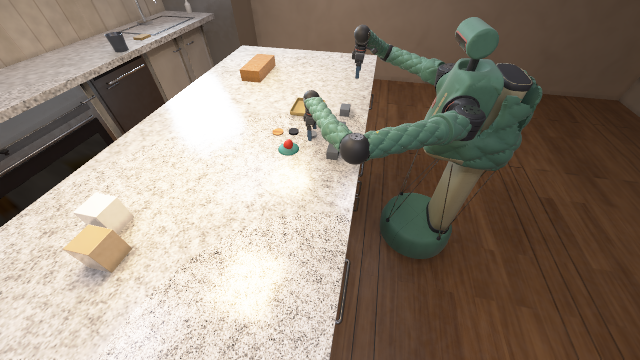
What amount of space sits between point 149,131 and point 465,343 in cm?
230.7

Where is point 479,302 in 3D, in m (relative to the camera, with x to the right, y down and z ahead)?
(1.078, 0.828, 1.681)

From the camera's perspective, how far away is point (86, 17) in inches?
103.10

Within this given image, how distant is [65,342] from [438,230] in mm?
1921

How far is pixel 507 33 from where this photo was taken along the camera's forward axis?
3382mm

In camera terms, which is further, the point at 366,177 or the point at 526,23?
the point at 526,23

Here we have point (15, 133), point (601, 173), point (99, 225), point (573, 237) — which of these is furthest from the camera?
point (601, 173)

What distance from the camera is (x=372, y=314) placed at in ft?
5.347

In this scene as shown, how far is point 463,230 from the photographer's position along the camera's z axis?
2.082m

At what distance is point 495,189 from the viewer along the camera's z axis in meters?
2.409

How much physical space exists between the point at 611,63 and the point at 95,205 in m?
5.625

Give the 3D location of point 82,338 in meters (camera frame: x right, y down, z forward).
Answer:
(-0.708, 0.472, 0.742)

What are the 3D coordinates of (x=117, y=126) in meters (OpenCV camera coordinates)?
(-2.058, -0.544, 2.528)

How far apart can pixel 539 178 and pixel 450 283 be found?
1.666 m

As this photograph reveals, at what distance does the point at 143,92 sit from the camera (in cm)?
273.1

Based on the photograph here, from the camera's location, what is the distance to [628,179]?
2502 millimetres

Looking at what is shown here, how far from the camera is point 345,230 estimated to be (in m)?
1.006

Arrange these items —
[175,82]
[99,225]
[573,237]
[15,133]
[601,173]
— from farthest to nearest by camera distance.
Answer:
[175,82] > [601,173] > [573,237] > [15,133] > [99,225]

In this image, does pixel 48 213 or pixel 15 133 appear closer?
pixel 48 213

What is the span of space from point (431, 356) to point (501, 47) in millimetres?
4026

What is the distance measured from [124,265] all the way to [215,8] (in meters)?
3.702

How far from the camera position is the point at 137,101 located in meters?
2.677

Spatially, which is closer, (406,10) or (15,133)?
(15,133)
